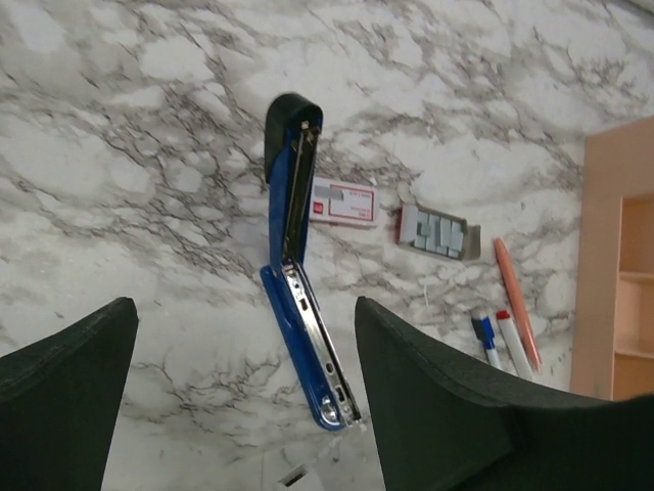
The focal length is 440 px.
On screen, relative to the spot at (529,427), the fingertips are higher.
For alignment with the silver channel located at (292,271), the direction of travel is right.
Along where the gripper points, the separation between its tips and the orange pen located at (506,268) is 19 cm.
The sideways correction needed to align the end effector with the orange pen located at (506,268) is 25 cm to the right.
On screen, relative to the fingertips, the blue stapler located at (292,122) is higher.
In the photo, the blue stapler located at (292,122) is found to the right of the gripper.
